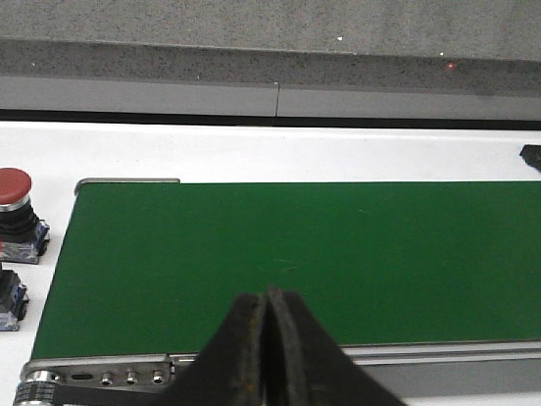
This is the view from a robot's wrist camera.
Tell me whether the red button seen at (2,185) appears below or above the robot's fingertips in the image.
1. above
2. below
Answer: 1.
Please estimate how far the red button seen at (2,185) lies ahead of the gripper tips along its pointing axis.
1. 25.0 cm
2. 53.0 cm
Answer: 1.
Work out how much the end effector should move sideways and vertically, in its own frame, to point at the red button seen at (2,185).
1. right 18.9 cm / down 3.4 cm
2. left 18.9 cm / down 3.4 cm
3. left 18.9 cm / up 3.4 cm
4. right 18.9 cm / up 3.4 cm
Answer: 2.
